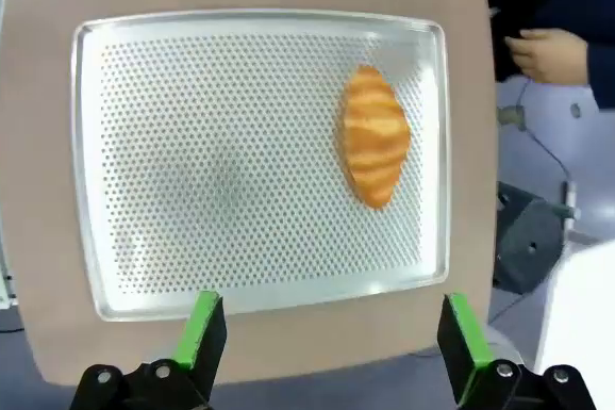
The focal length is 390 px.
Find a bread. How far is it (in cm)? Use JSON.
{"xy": [375, 134], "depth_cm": 36.3}
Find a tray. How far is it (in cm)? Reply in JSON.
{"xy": [204, 144], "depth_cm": 36.4}
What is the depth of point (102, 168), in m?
0.34
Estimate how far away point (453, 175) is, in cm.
44.9
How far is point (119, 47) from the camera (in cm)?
32.7
